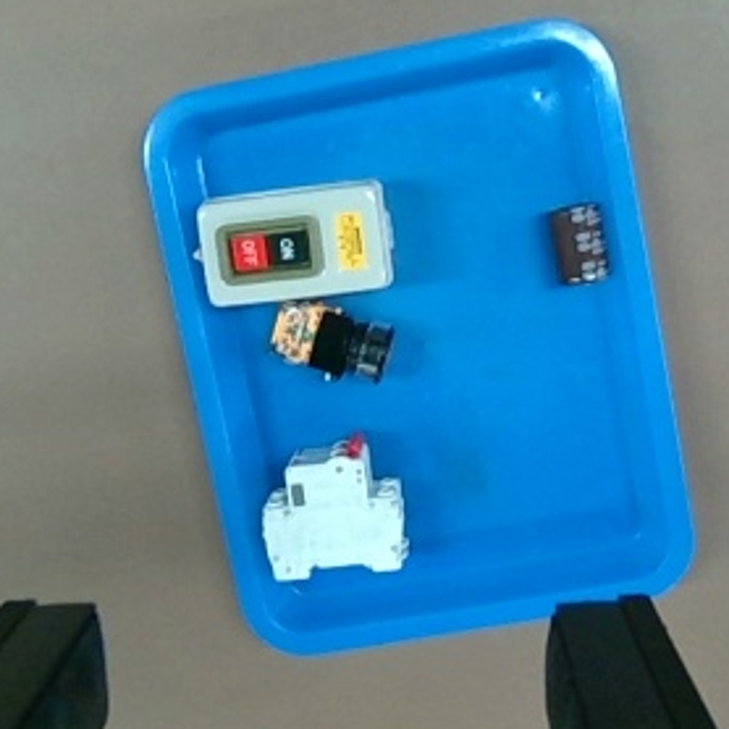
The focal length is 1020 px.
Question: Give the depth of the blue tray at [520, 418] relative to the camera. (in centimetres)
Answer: Around 60.0 centimetres.

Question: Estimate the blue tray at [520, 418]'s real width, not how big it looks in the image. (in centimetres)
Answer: Around 26.2 centimetres.

